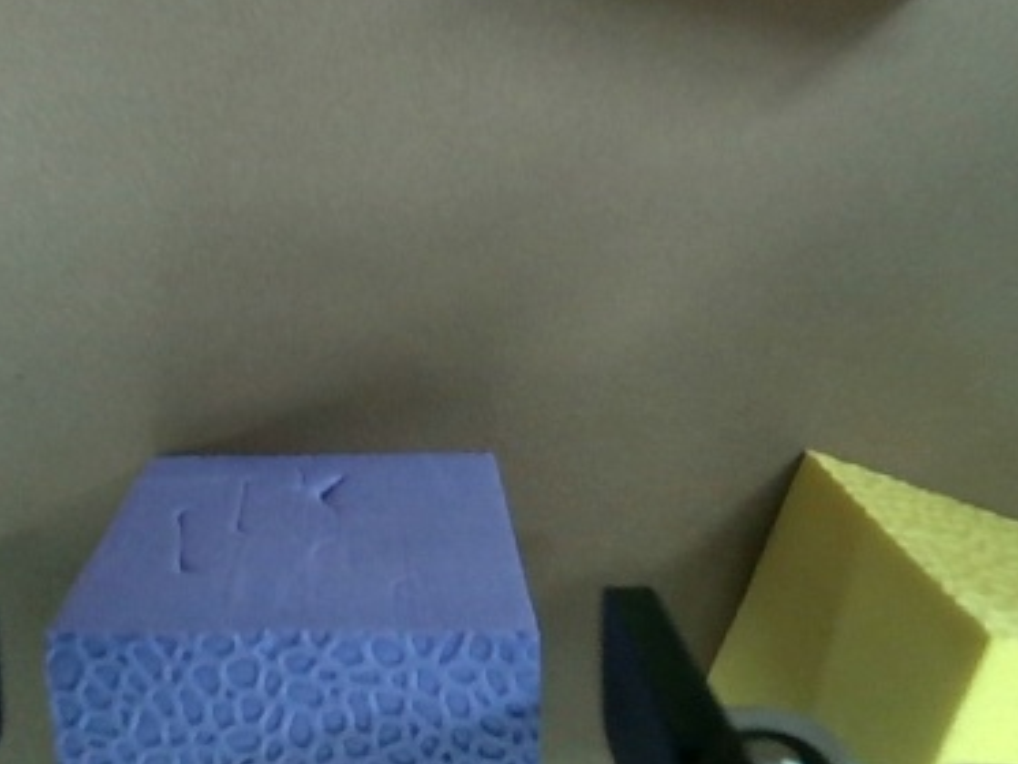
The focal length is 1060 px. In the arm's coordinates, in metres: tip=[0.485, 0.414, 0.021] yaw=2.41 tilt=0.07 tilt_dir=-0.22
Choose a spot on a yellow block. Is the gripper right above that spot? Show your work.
Yellow block: at (953, 634)
Going straight down, the gripper lands at: (299, 612)
Error right in the image ≈ 0.086 m
Error up in the image ≈ 0.012 m, ignoring height (the point only appears below the landing spot because of the viewpoint)
Image right, in the arm's axes = (cos(yaw), sin(yaw)) = (cos(2.41), sin(2.41)) = (-0.744, 0.668)
Image up, in the arm's axes = (-sin(yaw), cos(yaw)) = (-0.668, -0.744)
Move = error right × image right + error up × image up = 0.086 × (-0.744, 0.668) + 0.012 × (-0.668, -0.744) = (-0.072, 0.049) m
New position = tip + move = (0.485, 0.414) + (-0.072, 0.049) = (0.413, 0.463) m
Distance to move = √((-0.072)² + 0.049²) = 0.087 m
Lined up (within 0.02 m)? 0.087 ≥ 0.02, so no
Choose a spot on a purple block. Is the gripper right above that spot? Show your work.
Purple block: at (293, 645)
Going straight down, the gripper lands at: (299, 612)
Error right in the image ≈ 0.004 m
Error up in the image ≈ 0.014 m, ignoring height (the point only appears below the landing spot because of the viewpoint)
Image right, in the arm's axes = (cos(yaw), sin(yaw)) = (cos(2.41), sin(2.41)) = (-0.744, 0.668)
Image up, in the arm's axes = (-sin(yaw), cos(yaw)) = (-0.668, -0.744)
Move = error right × image right + error up × image up = 0.004 × (-0.744, 0.668) + 0.014 × (-0.668, -0.744) = (-0.012, -0.008) m
New position = tip + move = (0.485, 0.414) + (-0.012, -0.008) = (0.473, 0.406) m
Distance to move = √((-0.012)² + (-0.008)²) = 0.014 m
Lined up (within 0.02 m)? 0.014 < 0.02, so yes
